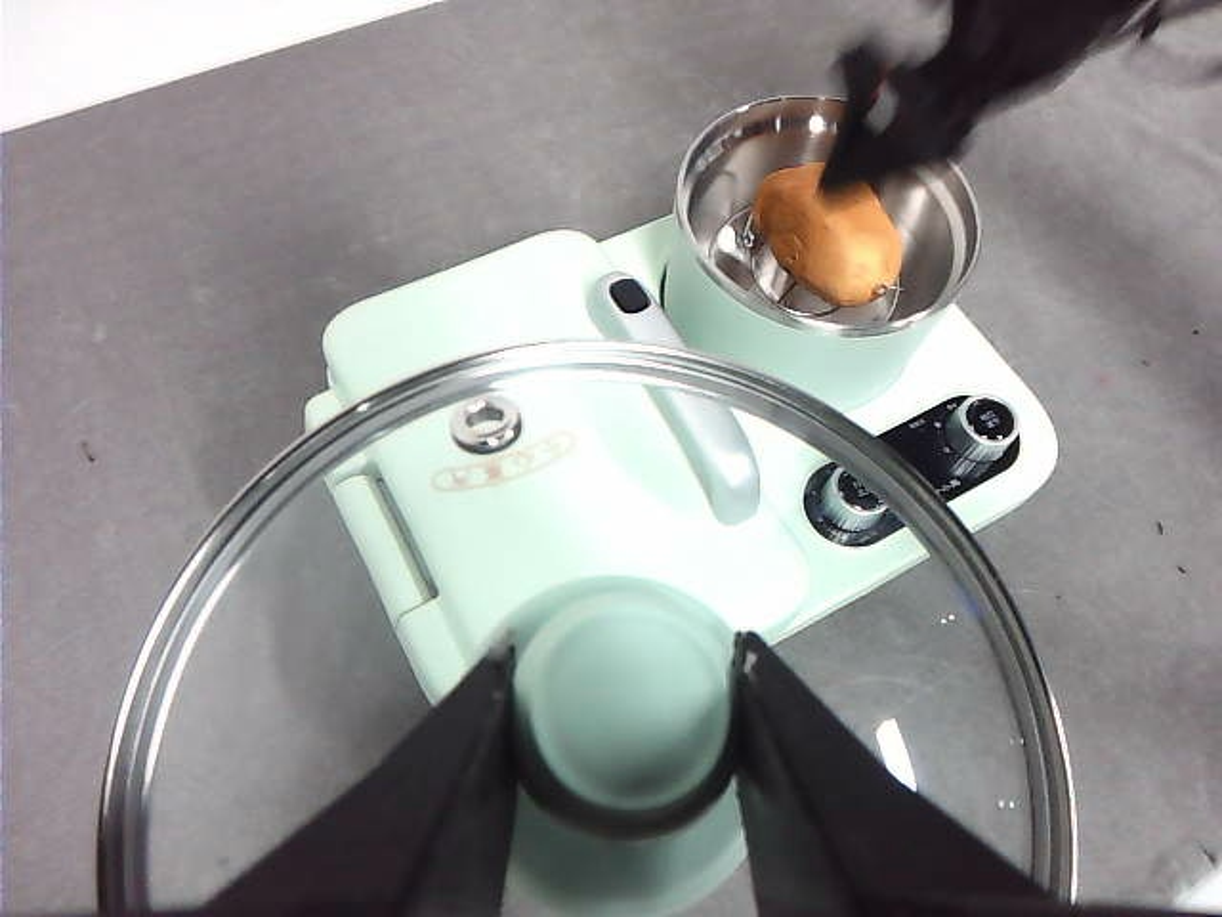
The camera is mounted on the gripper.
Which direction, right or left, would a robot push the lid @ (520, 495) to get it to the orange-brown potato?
Right
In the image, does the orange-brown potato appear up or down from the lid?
Up
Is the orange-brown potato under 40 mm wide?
No
